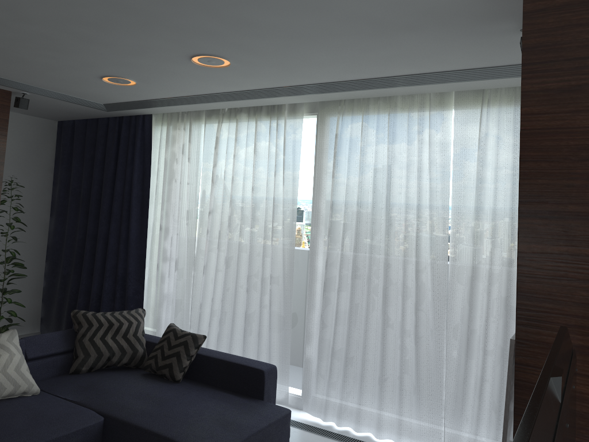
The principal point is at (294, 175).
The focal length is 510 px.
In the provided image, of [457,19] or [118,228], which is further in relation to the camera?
[118,228]

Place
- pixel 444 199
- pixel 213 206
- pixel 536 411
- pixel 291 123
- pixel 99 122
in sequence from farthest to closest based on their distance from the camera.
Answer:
pixel 99 122 > pixel 213 206 > pixel 291 123 > pixel 444 199 > pixel 536 411

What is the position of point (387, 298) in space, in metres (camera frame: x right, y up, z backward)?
(0.69, -0.91, -3.77)

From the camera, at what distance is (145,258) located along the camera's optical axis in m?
5.12

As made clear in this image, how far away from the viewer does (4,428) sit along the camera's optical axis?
2845 mm

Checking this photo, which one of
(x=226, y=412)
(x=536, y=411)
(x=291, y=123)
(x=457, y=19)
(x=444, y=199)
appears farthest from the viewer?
(x=291, y=123)

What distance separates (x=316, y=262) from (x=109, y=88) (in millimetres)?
2215

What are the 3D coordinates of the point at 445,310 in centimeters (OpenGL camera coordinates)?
(106, -95, -357)

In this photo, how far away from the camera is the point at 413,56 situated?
2.92 meters

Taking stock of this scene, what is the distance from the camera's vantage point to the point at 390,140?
387cm

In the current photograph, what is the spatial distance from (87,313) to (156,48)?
7.45ft

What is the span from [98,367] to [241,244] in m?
1.50

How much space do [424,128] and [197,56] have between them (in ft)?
5.63

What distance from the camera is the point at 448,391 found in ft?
11.6

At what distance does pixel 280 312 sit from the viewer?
4351 millimetres

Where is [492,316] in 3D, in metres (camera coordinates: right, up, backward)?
(1.34, -0.95, -3.43)

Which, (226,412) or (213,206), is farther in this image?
(213,206)

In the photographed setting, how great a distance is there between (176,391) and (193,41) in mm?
2370

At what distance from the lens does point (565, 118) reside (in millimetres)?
1801

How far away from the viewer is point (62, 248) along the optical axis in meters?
5.83

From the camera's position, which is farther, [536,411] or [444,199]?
[444,199]

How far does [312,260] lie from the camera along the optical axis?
13.6 feet

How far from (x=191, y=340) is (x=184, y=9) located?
2.53 meters
